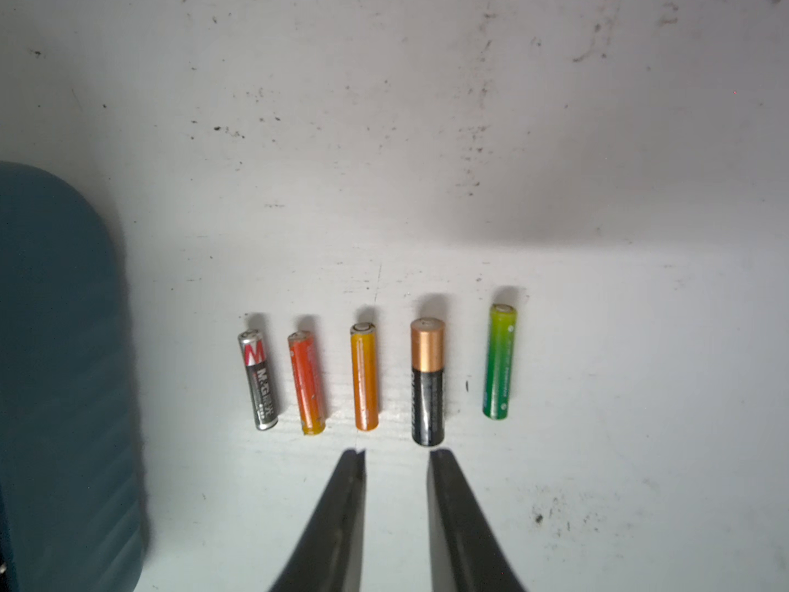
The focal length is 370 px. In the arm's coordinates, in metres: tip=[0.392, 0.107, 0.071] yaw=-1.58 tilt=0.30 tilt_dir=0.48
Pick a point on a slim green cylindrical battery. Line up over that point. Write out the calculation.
Slim green cylindrical battery: at (502, 312)
Where the gripper would land: (407, 367)
Gap right in the image ≈ 0.036 m
Gap up in the image ≈ 0.023 m
Image right, in the arm's axes = (cos(yaw), sin(yaw)) = (cos(-1.58), sin(-1.58)) = (-0.009, -1.000)
Image up, in the arm's axes = (-sin(yaw), cos(yaw)) = (1.000, -0.009)
Move = gap right · image right + gap up · image up = 0.036 · (-0.009, -1.000) + 0.023 · (1.000, -0.009) = (0.023, -0.036) m
New position = tip + move = (0.392, 0.107) + (0.023, -0.036) = (0.415, 0.071) m
Distance to move = √(0.023² + (-0.036)²) = 0.043 m
Lined up to begin with (within 0.02 m)? 0.043 ≥ 0.02, so no
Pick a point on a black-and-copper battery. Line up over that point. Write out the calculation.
Black-and-copper battery: at (428, 328)
Where the gripper would land: (407, 367)
Gap right in the image ≈ 0.008 m
Gap up in the image ≈ 0.017 m
Image right, in the arm's axes = (cos(yaw), sin(yaw)) = (cos(-1.58), sin(-1.58)) = (-0.009, -1.000)
Image up, in the arm's axes = (-sin(yaw), cos(yaw)) = (1.000, -0.009)
Move = gap right · image right + gap up · image up = 0.008 · (-0.009, -1.000) + 0.017 · (1.000, -0.009) = (0.017, -0.008) m
New position = tip + move = (0.392, 0.107) + (0.017, -0.008) = (0.409, 0.099) m
Distance to move = √(0.017² + (-0.008)²) = 0.019 m
Lined up to begin with (within 0.02 m)? 0.019 < 0.02, so yes
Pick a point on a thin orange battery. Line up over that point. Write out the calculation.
Thin orange battery: at (300, 340)
Where the gripper would land: (407, 367)
Gap right in the image ≈ -0.045 m
Gap up in the image ≈ 0.008 m
Image right, in the arm's axes = (cos(yaw), sin(yaw)) = (cos(-1.58), sin(-1.58)) = (-0.009, -1.000)
Image up, in the arm's axes = (-sin(yaw), cos(yaw)) = (1.000, -0.009)
Move = gap right · image right + gap up · image up = -0.045 · (-0.009, -1.000) + 0.008 · (1.000, -0.009) = (0.008, 0.045) m
New position = tip + move = (0.392, 0.107) + (0.008, 0.045) = (0.400, 0.152) m
Distance to move = √(0.008² + 0.045²) = 0.046 m
Lined up to begin with (within 0.02 m)? 0.046 ≥ 0.02, so no
